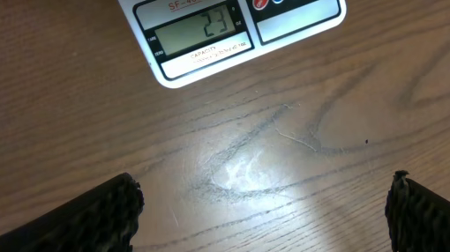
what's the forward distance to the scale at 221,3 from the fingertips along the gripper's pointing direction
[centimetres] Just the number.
13.3
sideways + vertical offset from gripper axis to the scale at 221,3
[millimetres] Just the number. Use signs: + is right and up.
-31, 41
